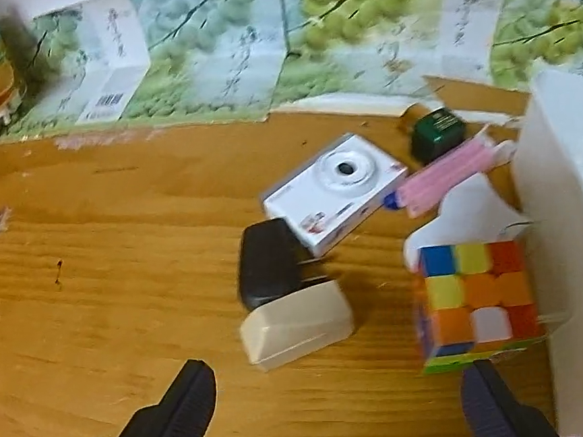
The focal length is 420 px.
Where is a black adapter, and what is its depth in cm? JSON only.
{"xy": [266, 260], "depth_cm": 24.3}
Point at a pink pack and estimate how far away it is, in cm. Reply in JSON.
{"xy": [448, 176], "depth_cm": 27.5}
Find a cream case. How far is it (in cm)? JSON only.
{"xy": [296, 328], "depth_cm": 20.5}
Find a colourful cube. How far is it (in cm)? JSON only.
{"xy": [478, 301], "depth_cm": 19.2}
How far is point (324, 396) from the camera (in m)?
0.226
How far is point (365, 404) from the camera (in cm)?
22.3
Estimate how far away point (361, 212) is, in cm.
27.3
